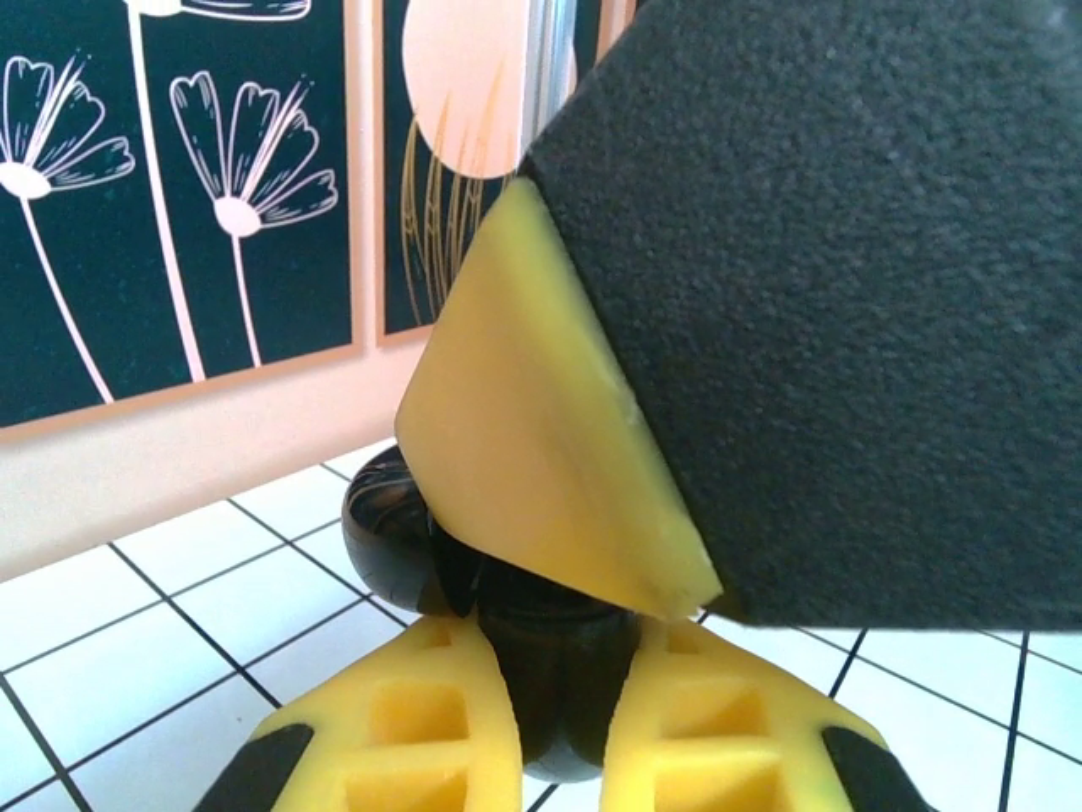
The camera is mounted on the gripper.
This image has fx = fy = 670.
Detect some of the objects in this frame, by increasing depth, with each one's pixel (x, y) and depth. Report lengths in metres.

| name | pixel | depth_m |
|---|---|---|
| botanical wall picture | [174, 200] | 0.513 |
| botanical wall picture | [453, 110] | 0.712 |

